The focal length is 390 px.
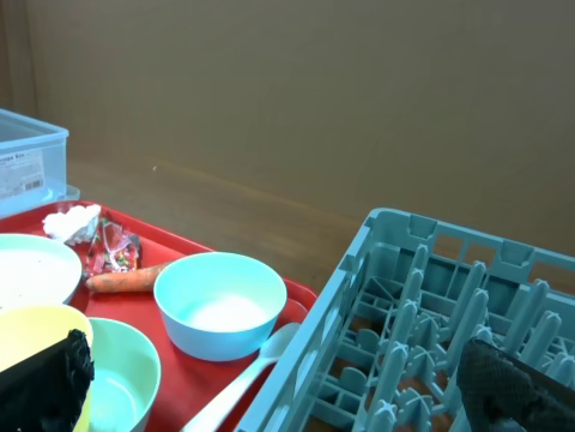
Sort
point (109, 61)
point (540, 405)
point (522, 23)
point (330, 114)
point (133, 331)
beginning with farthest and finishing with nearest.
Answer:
point (109, 61), point (330, 114), point (522, 23), point (133, 331), point (540, 405)

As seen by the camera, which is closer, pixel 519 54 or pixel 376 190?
pixel 519 54

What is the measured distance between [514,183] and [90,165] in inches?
27.96

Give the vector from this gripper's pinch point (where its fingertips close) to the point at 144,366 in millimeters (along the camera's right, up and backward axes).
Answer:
(-102, -76, -187)

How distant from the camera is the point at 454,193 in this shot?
566 mm

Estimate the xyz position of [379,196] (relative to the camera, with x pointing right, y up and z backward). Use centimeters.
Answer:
(14.4, 3.1, -61.7)

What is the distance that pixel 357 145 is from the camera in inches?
23.89

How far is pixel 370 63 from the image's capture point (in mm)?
558

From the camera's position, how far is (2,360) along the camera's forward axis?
23.4 cm

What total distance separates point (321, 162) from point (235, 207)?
6.29 inches

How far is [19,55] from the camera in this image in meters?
0.845

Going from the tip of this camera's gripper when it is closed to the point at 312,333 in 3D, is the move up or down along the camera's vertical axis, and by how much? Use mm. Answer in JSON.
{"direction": "down", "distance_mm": 36}

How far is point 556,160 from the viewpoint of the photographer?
49.7 centimetres

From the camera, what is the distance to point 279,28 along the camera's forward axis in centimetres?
59.9

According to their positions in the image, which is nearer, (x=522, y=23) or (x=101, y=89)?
(x=522, y=23)

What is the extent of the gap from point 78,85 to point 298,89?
0.535 metres

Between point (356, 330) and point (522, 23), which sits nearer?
point (356, 330)

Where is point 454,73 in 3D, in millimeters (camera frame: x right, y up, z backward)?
(220, 187, -517)

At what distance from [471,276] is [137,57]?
698 mm

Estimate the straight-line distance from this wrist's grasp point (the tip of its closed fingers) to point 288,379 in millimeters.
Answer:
122

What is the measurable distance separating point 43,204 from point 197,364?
0.363m

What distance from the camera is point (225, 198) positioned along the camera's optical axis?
0.668 m

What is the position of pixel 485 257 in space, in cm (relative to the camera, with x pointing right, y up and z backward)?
(21.2, -4.4, -42.1)

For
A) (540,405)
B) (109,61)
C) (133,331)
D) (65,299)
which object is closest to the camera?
(540,405)

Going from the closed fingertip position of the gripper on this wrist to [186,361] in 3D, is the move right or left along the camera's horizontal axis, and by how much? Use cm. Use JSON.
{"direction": "left", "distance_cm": 8.3}

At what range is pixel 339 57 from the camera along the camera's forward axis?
1.884 feet

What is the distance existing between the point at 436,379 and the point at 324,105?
42.2 cm
